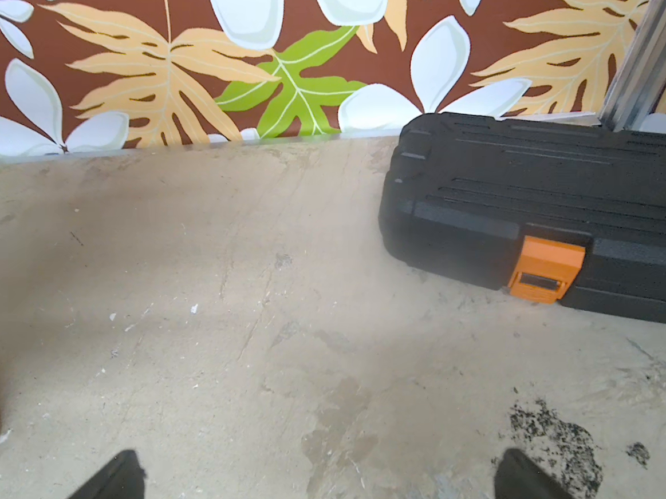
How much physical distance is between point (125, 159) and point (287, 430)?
0.386 meters

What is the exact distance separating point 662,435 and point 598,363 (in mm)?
49

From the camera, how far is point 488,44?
441 mm

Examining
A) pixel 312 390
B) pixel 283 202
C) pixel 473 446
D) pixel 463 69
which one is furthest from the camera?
pixel 463 69

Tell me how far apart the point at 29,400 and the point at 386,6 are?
467 millimetres

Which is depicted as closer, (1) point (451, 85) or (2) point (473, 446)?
(2) point (473, 446)

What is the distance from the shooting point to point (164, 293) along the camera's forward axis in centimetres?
33.6

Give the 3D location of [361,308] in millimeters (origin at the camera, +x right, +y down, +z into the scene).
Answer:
(23, 45, 313)

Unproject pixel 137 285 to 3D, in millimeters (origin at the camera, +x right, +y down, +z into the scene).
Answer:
(-179, 31, 343)

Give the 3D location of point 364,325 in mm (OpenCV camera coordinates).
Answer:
(24, 56, 303)

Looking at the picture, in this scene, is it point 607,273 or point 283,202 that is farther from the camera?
point 283,202

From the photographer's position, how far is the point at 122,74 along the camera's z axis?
0.458 metres

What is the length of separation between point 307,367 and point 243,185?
0.219 metres

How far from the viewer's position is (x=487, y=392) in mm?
264

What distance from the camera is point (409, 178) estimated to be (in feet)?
1.009

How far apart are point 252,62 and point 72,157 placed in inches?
10.44

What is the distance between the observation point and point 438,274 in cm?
32.3

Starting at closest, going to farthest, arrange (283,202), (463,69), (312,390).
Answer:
(312,390), (283,202), (463,69)

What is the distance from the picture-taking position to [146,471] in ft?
0.800

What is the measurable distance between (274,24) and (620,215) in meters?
0.366

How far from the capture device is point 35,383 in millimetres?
287

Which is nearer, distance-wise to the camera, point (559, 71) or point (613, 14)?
point (613, 14)

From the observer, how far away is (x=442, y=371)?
0.275 metres
